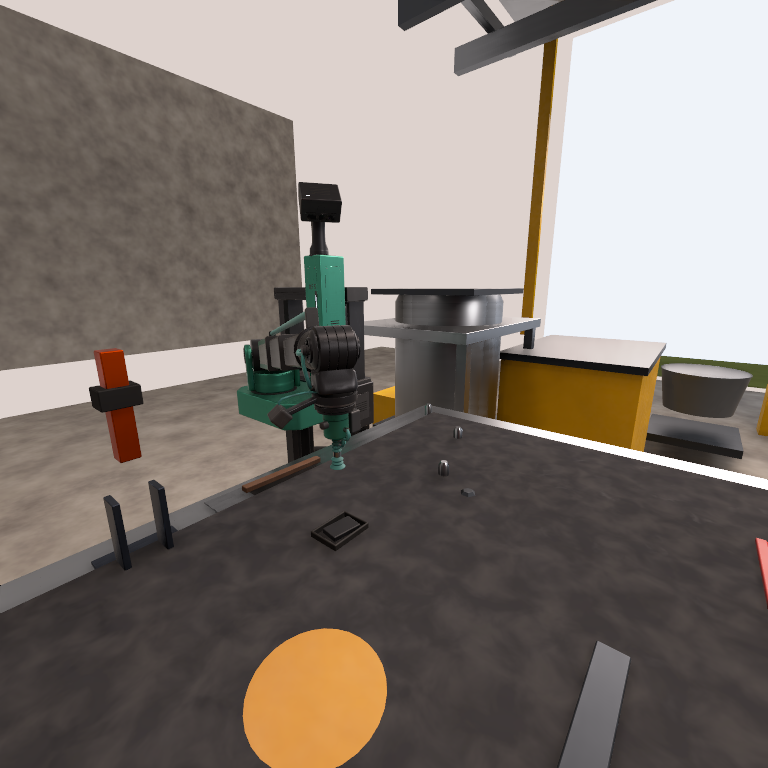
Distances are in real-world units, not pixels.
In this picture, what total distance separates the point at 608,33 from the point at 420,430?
6849 mm

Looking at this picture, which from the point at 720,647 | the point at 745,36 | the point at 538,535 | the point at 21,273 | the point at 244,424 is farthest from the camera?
the point at 21,273

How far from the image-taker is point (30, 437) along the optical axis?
333.7cm

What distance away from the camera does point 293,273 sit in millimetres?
10037

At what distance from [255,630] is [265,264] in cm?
985.9

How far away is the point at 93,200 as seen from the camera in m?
6.622

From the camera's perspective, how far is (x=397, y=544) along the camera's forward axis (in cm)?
61.8

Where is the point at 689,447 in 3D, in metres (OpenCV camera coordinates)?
(2.196, 0.457, 2.749)

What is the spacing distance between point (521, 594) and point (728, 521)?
1.482 ft

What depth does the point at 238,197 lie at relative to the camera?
8590 millimetres

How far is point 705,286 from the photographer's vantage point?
16.246ft

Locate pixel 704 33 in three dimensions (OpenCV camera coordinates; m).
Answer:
(3.790, -4.145, 4.521)

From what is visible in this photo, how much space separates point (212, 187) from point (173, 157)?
2.763 ft

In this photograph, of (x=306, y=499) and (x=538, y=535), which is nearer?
(x=538, y=535)

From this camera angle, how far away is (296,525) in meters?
0.669

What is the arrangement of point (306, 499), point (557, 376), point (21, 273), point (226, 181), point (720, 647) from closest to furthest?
point (720, 647) < point (306, 499) < point (557, 376) < point (21, 273) < point (226, 181)

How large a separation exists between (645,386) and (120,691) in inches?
91.65

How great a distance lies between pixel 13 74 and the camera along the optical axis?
5677mm

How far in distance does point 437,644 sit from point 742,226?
6.384m

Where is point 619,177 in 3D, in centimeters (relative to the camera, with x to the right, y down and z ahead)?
(326.3, -286.2, 529.8)

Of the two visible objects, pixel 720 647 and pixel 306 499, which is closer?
pixel 720 647

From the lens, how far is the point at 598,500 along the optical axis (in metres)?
0.742
